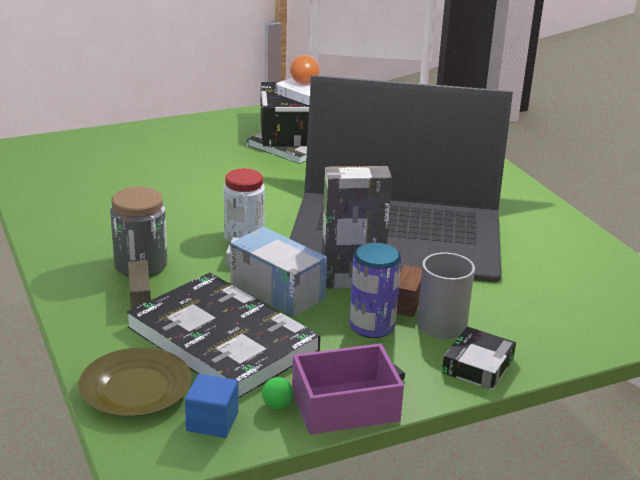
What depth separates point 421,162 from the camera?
1752 mm

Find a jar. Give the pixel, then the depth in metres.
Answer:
(138, 229), 1.503 metres

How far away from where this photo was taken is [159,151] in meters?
1.954

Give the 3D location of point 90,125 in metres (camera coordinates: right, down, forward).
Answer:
(-0.891, -0.444, 3.943)

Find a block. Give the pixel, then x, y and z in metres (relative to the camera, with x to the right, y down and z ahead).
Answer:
(409,290), at (0.129, 0.073, 1.464)

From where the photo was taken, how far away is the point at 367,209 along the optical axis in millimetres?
1482

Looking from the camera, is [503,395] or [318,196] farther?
[318,196]

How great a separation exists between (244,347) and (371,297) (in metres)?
0.187

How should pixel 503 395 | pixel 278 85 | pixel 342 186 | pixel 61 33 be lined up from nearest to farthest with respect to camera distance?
1. pixel 503 395
2. pixel 342 186
3. pixel 278 85
4. pixel 61 33

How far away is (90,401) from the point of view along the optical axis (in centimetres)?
126.6

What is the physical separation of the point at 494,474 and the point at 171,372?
1.409 metres

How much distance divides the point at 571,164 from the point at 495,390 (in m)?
2.964

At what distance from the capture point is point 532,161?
163.80 inches

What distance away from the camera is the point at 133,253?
152.2cm

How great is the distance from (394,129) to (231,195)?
324mm

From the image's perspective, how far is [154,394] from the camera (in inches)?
51.18

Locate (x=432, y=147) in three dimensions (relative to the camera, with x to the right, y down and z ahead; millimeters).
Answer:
(193, -159, 1741)

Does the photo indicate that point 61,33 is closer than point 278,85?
No

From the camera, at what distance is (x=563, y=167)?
4120mm
